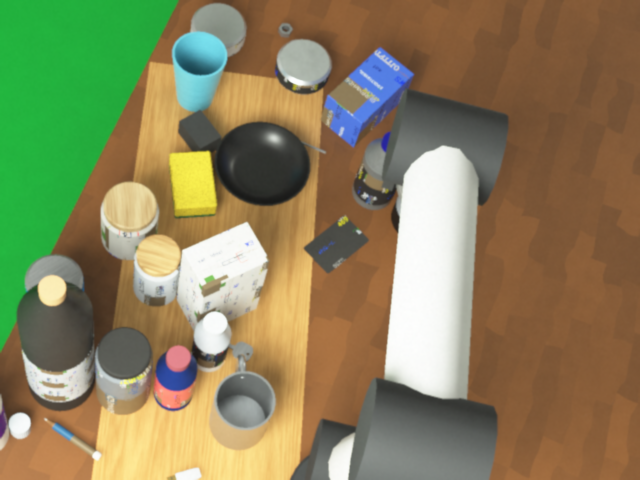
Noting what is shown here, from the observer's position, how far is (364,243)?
179.3 centimetres

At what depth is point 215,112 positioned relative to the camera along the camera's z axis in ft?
6.077

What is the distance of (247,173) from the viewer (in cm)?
181.0

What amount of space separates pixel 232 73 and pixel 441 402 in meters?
0.969

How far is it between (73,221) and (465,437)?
0.884m

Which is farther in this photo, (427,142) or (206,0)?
(206,0)

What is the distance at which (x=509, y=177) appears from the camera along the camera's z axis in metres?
1.883

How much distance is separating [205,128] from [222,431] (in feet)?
1.533

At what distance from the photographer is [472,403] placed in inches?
41.43

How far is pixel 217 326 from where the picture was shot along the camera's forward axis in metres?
1.573

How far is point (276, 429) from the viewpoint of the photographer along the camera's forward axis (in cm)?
165.1

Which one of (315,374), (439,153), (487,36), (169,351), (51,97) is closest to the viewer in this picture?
(439,153)

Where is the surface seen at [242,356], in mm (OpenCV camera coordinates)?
(-102, 154, 1609)

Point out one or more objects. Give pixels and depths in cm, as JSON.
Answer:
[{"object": "bowl", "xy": [262, 163], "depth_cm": 182.2}, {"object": "bottle", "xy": [211, 342], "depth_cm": 158.8}]

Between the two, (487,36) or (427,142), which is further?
(487,36)

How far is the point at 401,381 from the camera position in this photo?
106.1 cm

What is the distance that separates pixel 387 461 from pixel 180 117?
0.947 m

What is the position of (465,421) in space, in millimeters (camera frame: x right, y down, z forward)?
(122, 152, 1024)
